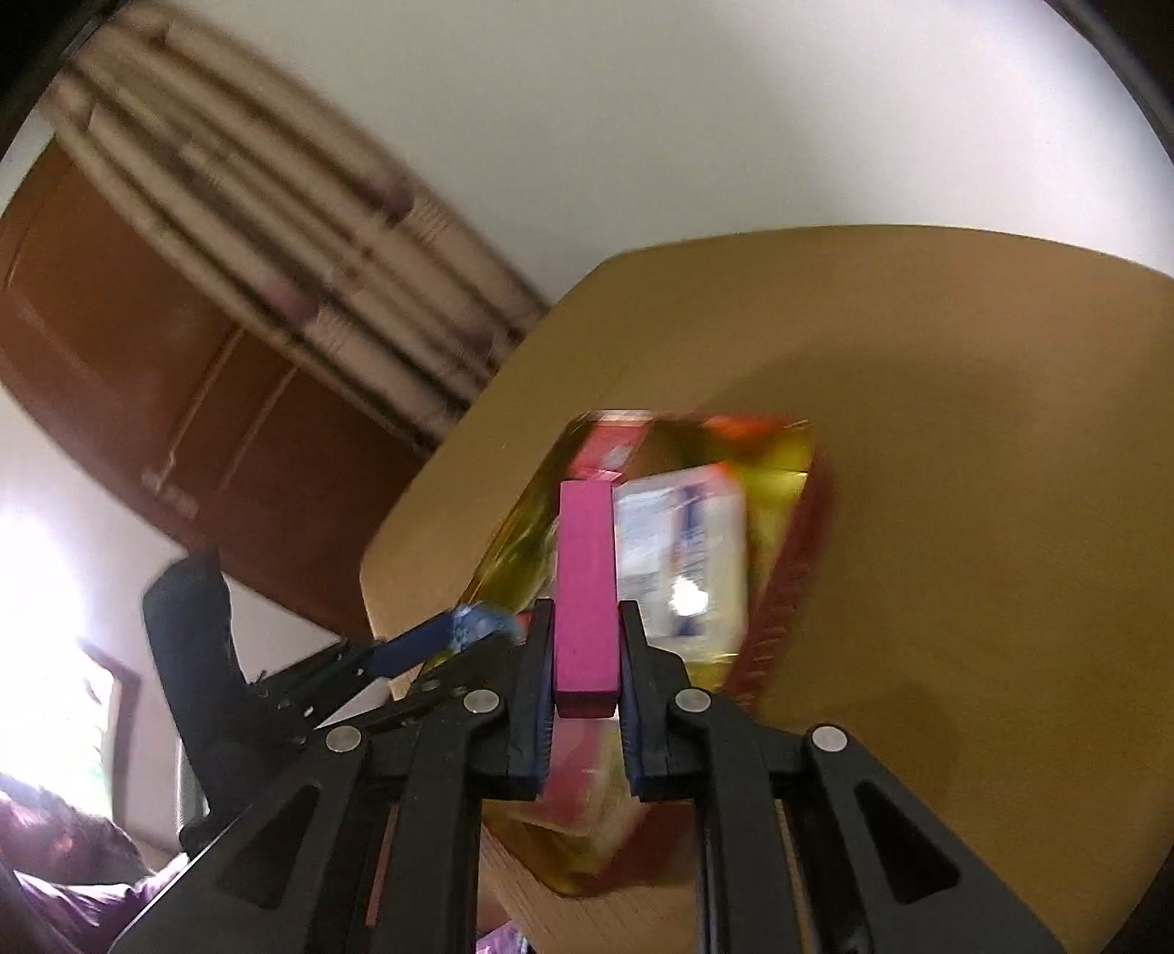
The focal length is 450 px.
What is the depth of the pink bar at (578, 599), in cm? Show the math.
Physical size ≈ 1.5 cm
Opposite edges: (555, 599), (616, 599)
Apparent size = 616 - 555 = 61 px
Depth = focal length * physical size / apparent size = 450 * 1.5 / 61 = 11.1 cm
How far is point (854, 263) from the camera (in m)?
0.316
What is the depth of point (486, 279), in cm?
93.2
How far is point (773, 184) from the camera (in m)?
0.369
